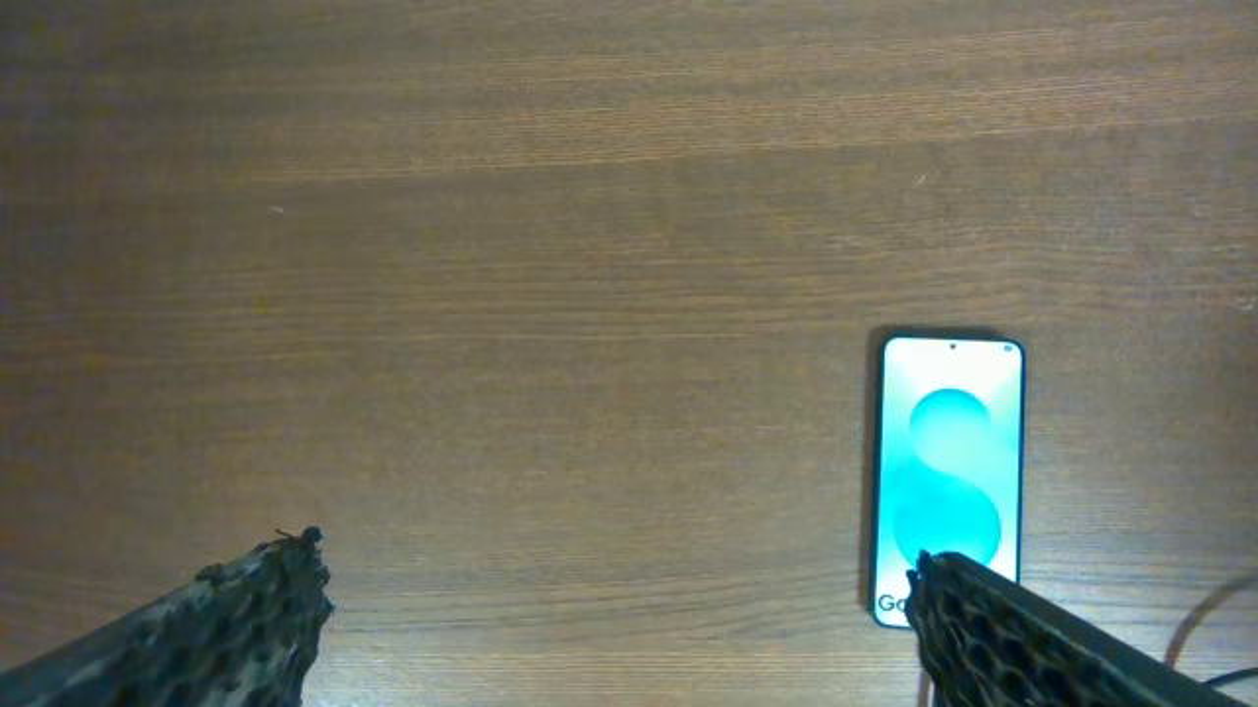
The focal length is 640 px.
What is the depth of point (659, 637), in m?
0.357
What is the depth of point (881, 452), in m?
0.347
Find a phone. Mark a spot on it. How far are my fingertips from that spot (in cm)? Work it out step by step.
Where the fingertips would meet: pixel (623, 580), depth ≈ 9.5 cm
Phone: pixel (950, 380), depth ≈ 34.4 cm
Forward = object depth − fingertip depth = 34.4 − 9.5 = 24.9 cm
Right of the fingertips ≈ 17.4 cm
Down from the fingertips ≈ -2.0 cm
Straight-line distance = √(forward² + right² + down²) = √(24.9² + 17.4² + (-2.0)²) = 30.4 cm
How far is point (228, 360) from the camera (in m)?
0.384
